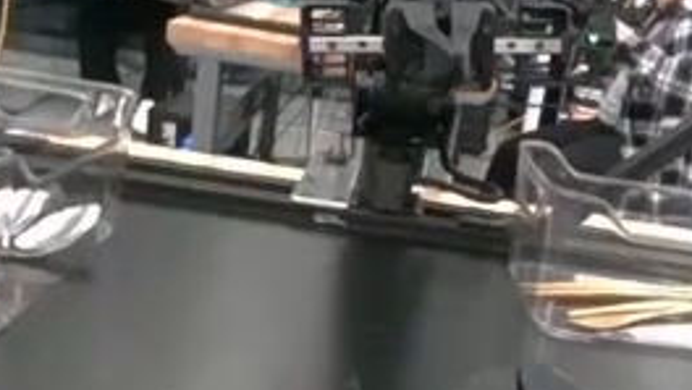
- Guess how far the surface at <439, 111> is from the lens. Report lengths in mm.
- ~720mm
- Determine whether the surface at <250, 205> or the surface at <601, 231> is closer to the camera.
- the surface at <601, 231>
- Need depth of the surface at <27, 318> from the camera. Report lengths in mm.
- ~514mm
